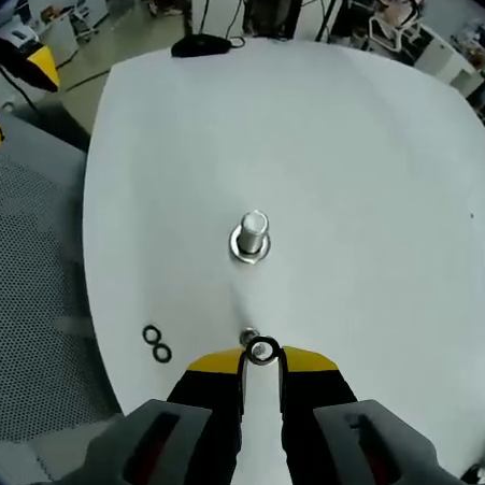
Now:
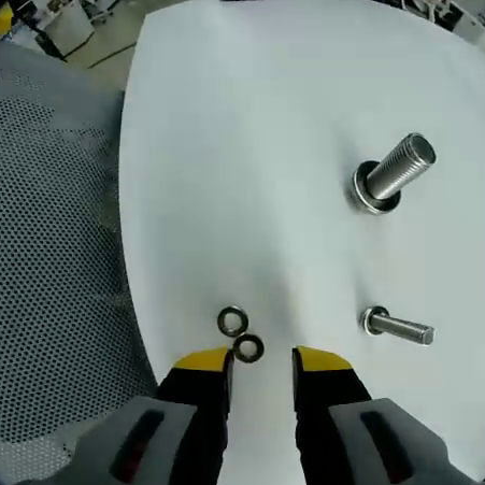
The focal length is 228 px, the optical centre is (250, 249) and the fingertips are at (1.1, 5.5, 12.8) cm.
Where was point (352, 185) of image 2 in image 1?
[230, 243]
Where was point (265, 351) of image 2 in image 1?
[173, 356]
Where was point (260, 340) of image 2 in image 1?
[170, 348]
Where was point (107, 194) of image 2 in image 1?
[73, 233]
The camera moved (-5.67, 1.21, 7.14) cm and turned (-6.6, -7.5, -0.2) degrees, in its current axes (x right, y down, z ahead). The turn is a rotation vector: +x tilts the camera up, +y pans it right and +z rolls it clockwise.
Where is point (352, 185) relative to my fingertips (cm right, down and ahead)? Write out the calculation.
Same point in image 1: (230, 243)
Lens distortion: too large to triangulate
Estimated depth ≈ 13.5 cm
Right of the camera ≈ 6.6 cm
Down from the camera ≈ -4.2 cm
Offset = (right, down, depth) - fingertips = (6.6, -4.2, 13.5) - (1.1, 5.5, 12.8) = (5.5, -9.7, 0.7) cm
Between the fingers? no
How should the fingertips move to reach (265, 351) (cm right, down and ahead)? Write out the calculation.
Same point in image 1: (173, 356)
Lens distortion: too large to triangulate
Estimated depth ≈ 13.7 cm
Right of the camera ≈ 0.9 cm
Down from the camera ≈ 6.6 cm
Offset = (right, down, depth) - fingertips = (0.9, 6.6, 13.7) - (1.1, 5.5, 12.8) = (-0.2, 1.1, 0.9) cm
Between the fingers? maybe
